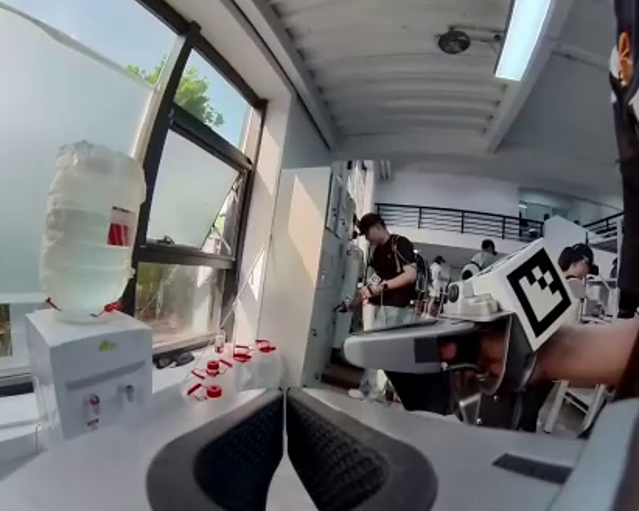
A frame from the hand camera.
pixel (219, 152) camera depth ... 156 centimetres
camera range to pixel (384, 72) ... 188 centimetres
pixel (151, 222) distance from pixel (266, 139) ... 126 centimetres
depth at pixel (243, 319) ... 180 centimetres
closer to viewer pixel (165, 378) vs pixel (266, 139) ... pixel (165, 378)
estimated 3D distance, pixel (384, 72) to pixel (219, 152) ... 166 centimetres
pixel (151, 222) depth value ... 115 centimetres
